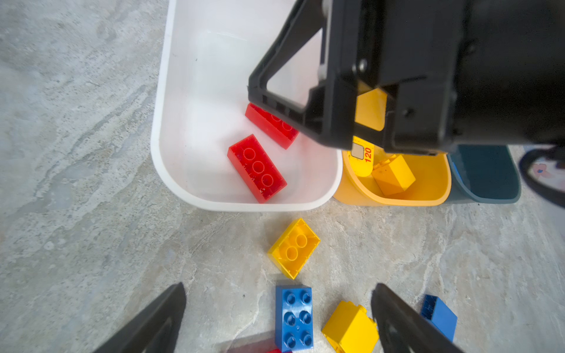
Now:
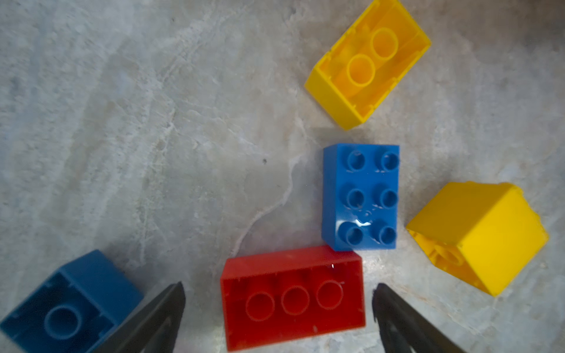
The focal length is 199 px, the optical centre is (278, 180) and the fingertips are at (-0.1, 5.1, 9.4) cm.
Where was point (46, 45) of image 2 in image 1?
[131, 236]
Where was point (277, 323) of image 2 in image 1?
out of view
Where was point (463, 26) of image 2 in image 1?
[338, 219]
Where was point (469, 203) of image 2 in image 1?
[346, 316]
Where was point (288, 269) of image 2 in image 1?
out of view
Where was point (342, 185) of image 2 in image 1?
[285, 313]
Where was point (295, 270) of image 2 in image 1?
out of view
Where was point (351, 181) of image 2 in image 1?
[289, 311]
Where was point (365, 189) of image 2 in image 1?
[296, 315]
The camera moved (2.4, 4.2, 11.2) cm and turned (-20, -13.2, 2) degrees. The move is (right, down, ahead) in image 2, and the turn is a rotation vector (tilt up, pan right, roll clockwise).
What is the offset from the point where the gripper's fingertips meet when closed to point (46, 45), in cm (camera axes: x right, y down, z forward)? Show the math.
Match in image 1: (131, 236)
Lens distortion: small
Corrected for the turn = (131, 236) rotated by (20, 13.2, -2) degrees = (197, 166)
Disparity in x = 197 - 46 = 151 px
Pixels from centre = 197 - 278 = -81 px
Depth = (focal length * move right - pixels from centre * move ahead) / disparity = (199 * 2.4 - (-81) * 11.2) / 151 = (477.6 - (-907.2)) / 151 = 1384.8 / 151 = 9.2 cm
Right of the camera: about -10.8 cm
Down from the camera: about -5.8 cm
Offset = (right, down, depth) - fingertips = (-10.8, -5.8, 9.2) - (-0.1, 5.1, 9.4) = (-10.7, -10.9, -0.2) cm
Between the fingers? no
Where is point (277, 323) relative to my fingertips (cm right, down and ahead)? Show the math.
Match in image 1: out of view, so can't triangulate
Depth: about 9.2 cm
Right of the camera: about 0.0 cm
Down from the camera: about 6.2 cm
Offset = (right, down, depth) - fingertips = (0.0, 6.2, 9.2) - (-0.1, 5.1, 9.4) = (0.1, 1.1, -0.2) cm
Between the fingers? yes
